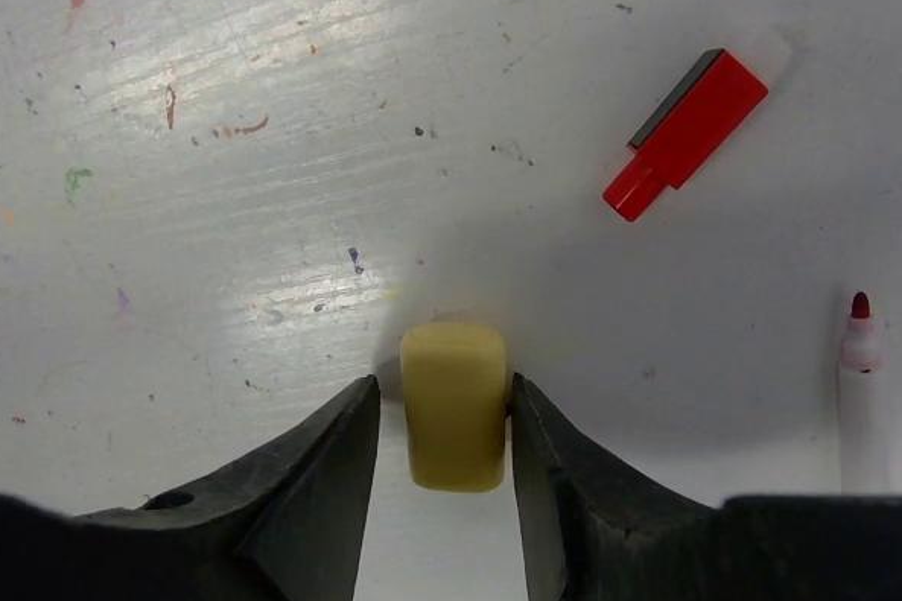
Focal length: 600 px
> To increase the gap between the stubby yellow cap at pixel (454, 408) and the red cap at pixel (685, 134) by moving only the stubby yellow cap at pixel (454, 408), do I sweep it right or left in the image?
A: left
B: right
A
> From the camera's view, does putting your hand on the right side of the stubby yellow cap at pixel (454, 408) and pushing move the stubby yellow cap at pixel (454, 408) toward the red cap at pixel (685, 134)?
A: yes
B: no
B
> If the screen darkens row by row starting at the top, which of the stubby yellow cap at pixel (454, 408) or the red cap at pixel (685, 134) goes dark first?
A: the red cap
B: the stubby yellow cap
A
